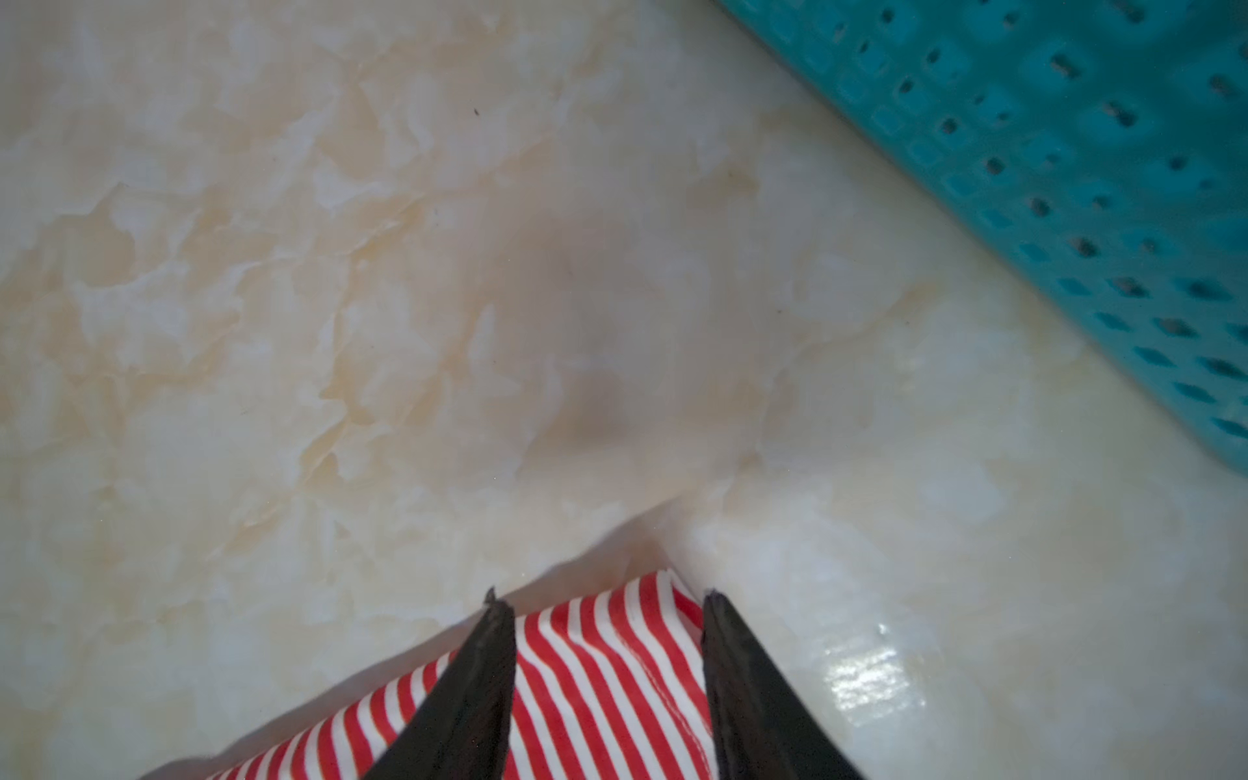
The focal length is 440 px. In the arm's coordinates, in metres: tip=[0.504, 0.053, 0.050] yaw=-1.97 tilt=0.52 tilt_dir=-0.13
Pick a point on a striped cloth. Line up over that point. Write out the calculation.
Striped cloth: pixel (608, 705)
Where the gripper would land: (619, 560)
Gap right in the picture ≈ -0.004 m
Gap up in the picture ≈ -0.041 m
Picture right, in the arm's axes = (cos(yaw), sin(yaw)) = (cos(-1.97), sin(-1.97)) = (-0.389, -0.921)
Picture up, in the arm's axes = (-sin(yaw), cos(yaw)) = (0.921, -0.389)
Move = gap right * picture right + gap up * picture up = -0.004 * (-0.389, -0.921) + (-0.041) * (0.921, -0.389) = (-0.036, 0.020) m
New position = tip + move = (0.504, 0.053) + (-0.036, 0.020) = (0.468, 0.073) m
Distance to move = sqrt((-0.036)^2 + 0.020^2) = 0.041 m
Lined up before the move (within 0.02 m)? 0.041 >= 0.02, so no
